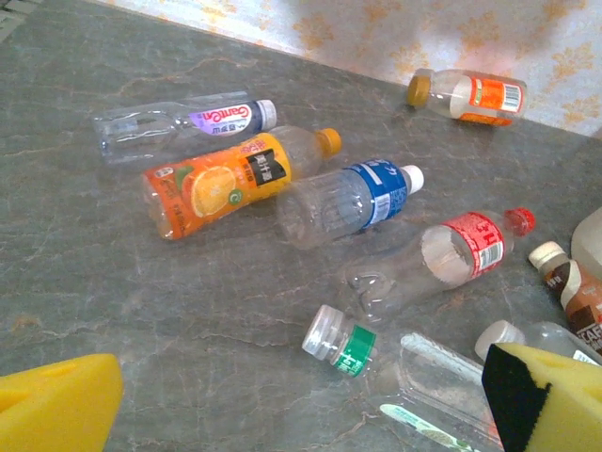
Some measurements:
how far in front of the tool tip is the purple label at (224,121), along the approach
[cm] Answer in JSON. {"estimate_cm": 30.7}
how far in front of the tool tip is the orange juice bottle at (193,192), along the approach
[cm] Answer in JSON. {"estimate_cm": 21.4}
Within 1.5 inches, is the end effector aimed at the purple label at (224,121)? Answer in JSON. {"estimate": false}
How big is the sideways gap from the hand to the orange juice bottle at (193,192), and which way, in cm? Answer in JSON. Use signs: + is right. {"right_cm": -8.9}
